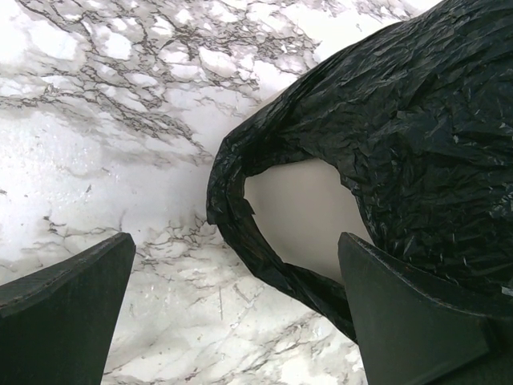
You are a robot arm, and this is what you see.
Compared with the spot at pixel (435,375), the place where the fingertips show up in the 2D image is higher.
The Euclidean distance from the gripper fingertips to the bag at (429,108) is 3.6 inches.
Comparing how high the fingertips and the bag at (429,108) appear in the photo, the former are lower.
